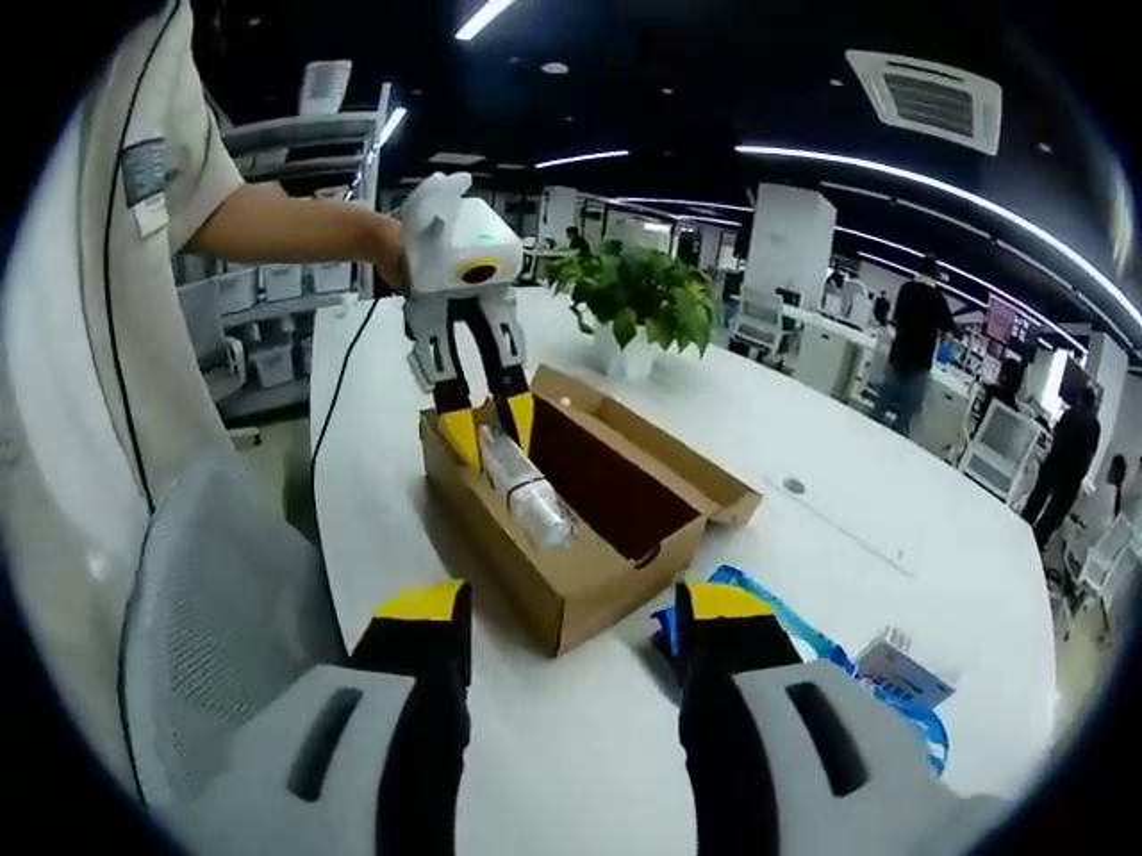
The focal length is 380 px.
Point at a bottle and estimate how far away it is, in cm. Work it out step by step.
Pixel: (537, 507)
Opposite edges: (507, 498), (540, 471)
Size in pixels = √((540 - 507)² + (498 - 471)²) = 43 px
True size ≈ 2.6 cm
Distance = focal length × true size / size in pixels = 380 × 2.6 / 43 = 23.0 cm
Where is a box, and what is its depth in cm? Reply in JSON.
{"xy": [645, 494], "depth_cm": 35.5}
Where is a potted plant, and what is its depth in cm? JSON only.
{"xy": [648, 302], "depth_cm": 70.5}
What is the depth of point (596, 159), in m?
5.112
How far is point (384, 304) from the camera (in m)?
1.370
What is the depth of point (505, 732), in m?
0.196
